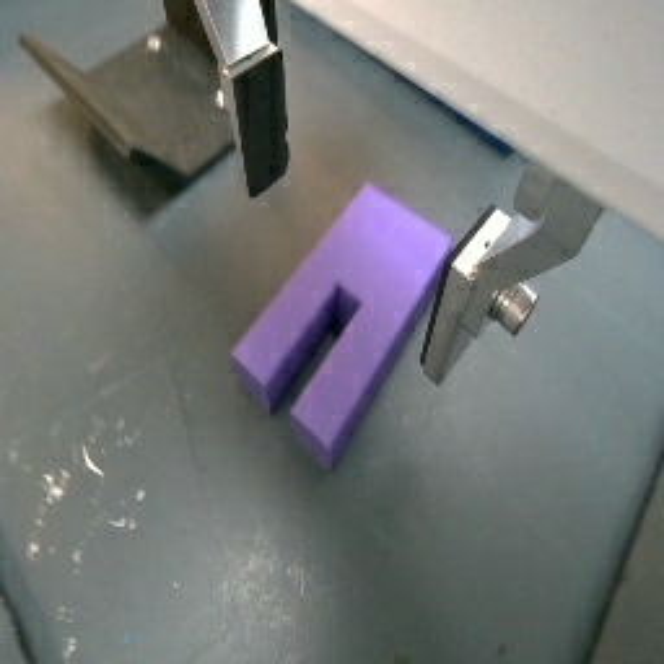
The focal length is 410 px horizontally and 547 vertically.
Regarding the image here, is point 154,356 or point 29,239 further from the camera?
point 29,239

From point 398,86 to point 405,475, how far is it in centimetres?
21.2

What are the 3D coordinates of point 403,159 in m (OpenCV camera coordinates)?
(0.049, -0.081, 0.252)

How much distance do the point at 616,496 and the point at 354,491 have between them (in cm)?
10.7

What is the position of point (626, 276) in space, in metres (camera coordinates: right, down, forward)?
(0.161, -0.022, 0.213)

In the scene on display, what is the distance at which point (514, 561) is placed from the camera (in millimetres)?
154

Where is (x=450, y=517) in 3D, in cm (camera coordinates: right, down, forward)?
(5.0, 5.6, 16.1)

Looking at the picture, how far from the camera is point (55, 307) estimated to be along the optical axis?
0.667ft

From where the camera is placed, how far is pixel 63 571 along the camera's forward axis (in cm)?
15.1

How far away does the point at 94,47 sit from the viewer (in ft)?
1.003

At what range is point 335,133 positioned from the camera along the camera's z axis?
263mm

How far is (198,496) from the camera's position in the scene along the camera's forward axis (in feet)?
0.538

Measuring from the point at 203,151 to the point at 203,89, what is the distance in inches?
1.96

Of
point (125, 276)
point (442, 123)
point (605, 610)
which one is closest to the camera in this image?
point (605, 610)

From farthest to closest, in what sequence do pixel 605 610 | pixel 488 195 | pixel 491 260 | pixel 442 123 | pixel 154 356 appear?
pixel 442 123 → pixel 488 195 → pixel 154 356 → pixel 605 610 → pixel 491 260

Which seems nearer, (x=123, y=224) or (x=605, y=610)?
(x=605, y=610)

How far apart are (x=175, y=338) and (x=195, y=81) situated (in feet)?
0.505

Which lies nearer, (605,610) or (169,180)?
(605,610)

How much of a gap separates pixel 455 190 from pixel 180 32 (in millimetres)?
222

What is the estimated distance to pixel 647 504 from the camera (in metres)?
0.156

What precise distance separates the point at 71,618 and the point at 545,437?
0.640 ft

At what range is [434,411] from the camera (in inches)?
7.10

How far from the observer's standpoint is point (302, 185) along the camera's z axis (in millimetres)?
242
